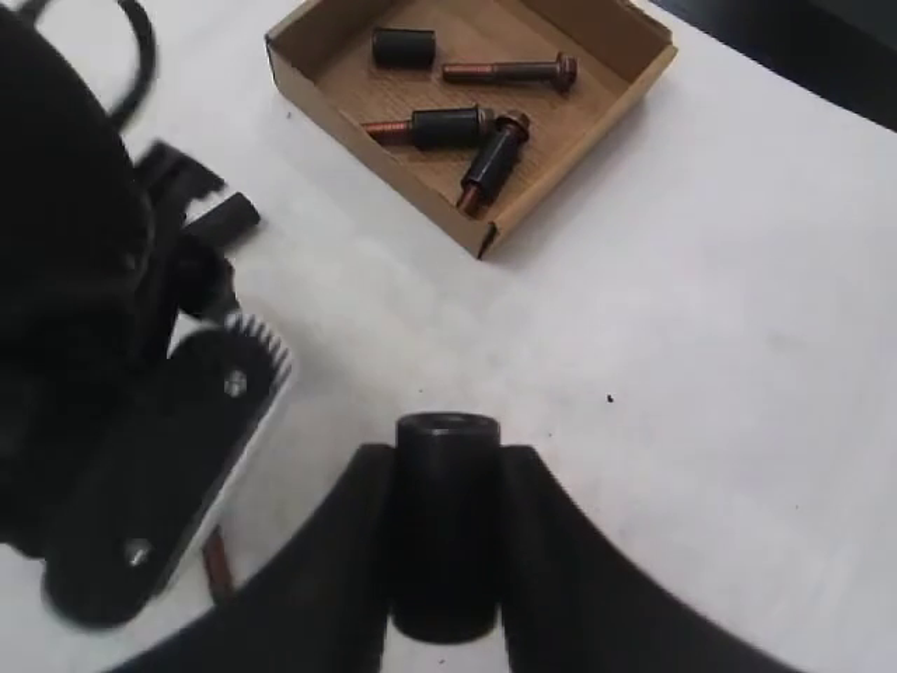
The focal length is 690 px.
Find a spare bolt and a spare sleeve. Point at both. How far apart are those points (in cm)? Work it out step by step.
Spare bolt: at (512, 69), depth ≈ 38.3 cm
Spare sleeve: at (402, 46), depth ≈ 37.8 cm
Offset in the image plane ≈ 6.1 cm
Depth offset = 38.3 − 37.8 = 0.5 cm
Straight-line distance = √(offset in the image plane² + depth offset²) = √(6.1² + 0.5²) = 6.1 cm
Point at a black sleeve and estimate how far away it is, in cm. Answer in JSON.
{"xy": [446, 540], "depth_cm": 10.5}
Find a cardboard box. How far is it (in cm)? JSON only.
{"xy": [575, 154], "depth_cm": 33.2}
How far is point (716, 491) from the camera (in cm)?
32.5
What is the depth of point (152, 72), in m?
0.371
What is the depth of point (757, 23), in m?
0.433
